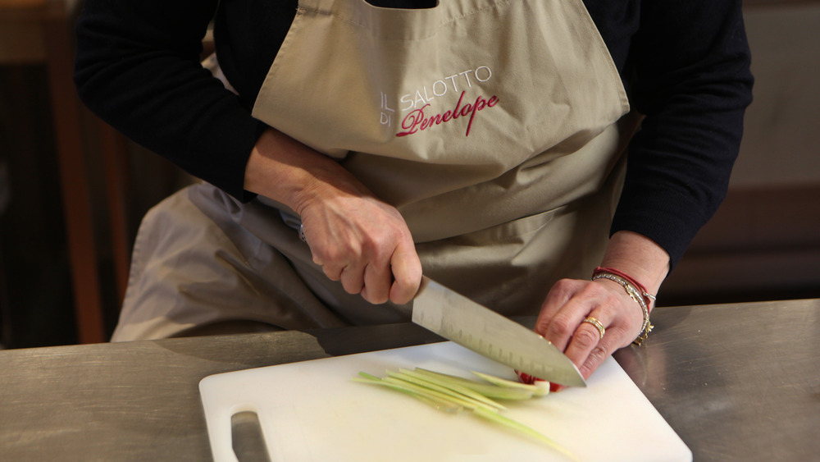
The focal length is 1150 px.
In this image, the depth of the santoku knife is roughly 0.96 meters.
